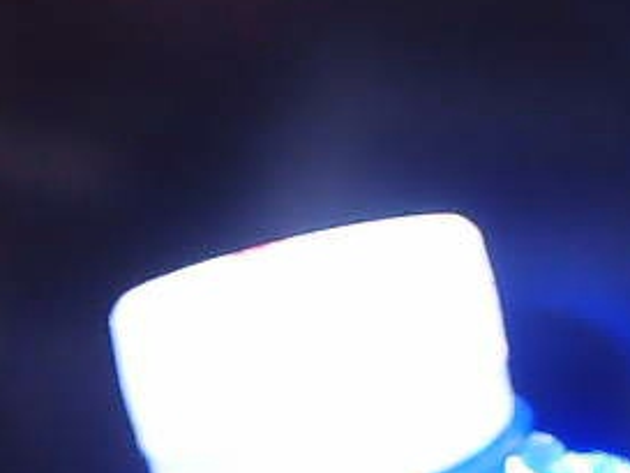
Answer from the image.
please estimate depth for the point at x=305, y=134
34.6 centimeters.
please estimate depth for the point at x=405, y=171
34.0 centimeters.
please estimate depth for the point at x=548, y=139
32.1 centimeters.
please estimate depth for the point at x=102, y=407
42.0 centimeters.
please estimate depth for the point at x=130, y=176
37.2 centimeters.
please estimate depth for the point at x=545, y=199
33.0 centimeters.
